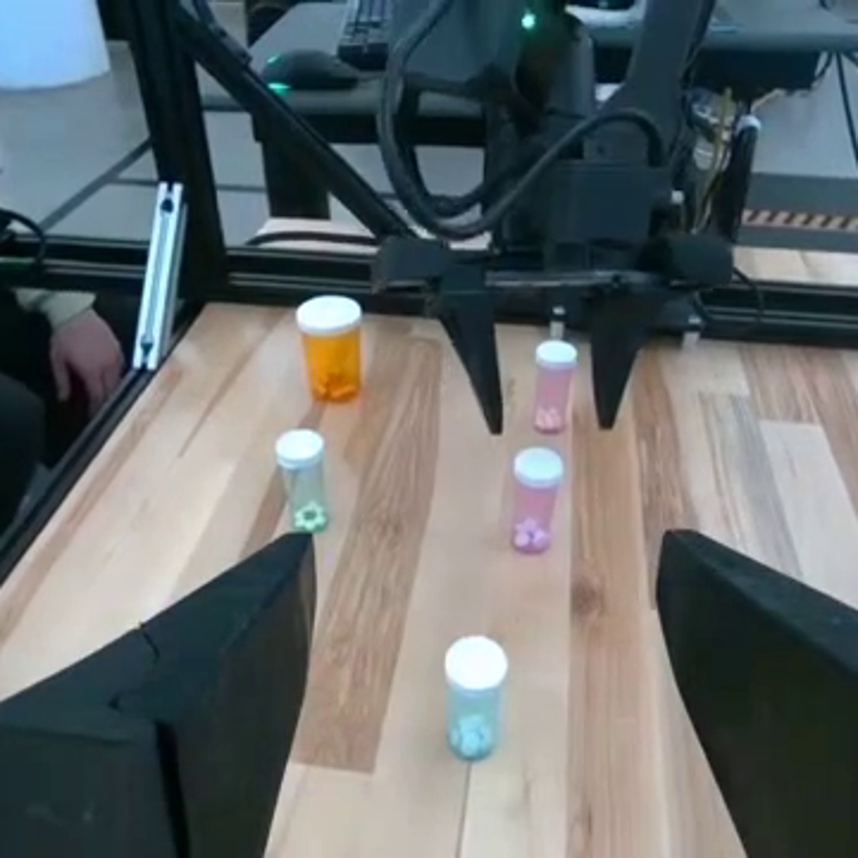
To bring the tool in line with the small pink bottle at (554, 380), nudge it right.
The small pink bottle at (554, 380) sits five hundred sixteen millimetres from the camera.
